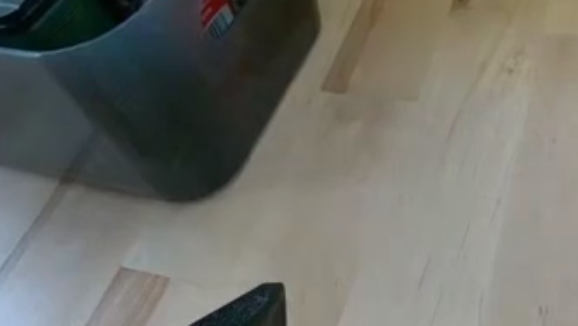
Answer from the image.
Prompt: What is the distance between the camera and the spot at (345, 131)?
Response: approximately 0.228m

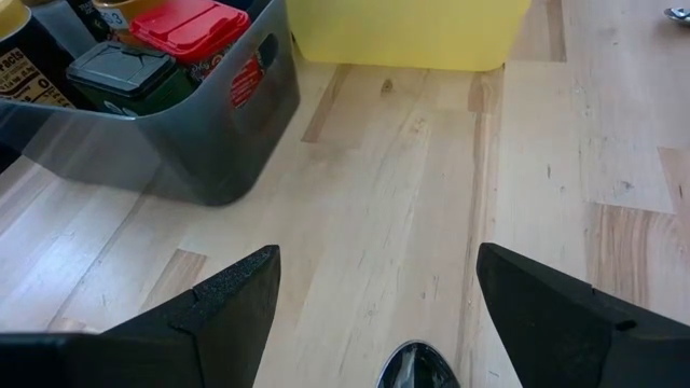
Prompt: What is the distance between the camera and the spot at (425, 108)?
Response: approximately 0.248m

